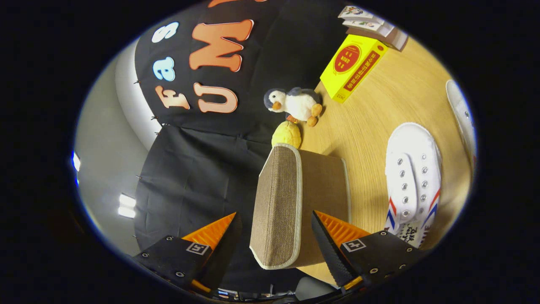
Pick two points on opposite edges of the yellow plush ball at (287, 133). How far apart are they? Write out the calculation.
Actual size ≈ 12.2 cm
Edge pixels: (273, 133), (301, 134)
Size in the image = √((301 - 273)² + (134 - 133)²) = 28 px
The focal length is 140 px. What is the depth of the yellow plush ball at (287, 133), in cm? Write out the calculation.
Depth = focal length × actual size / size in the image = 140 × 12.2 / 28 = 61.0 cm
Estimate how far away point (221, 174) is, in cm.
109.1
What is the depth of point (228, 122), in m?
1.063
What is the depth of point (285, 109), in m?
0.508
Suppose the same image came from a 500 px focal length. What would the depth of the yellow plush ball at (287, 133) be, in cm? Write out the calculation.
Depth = focal length × actual size / size in the image = 500 × 12.2 / 28 = 217.9 cm
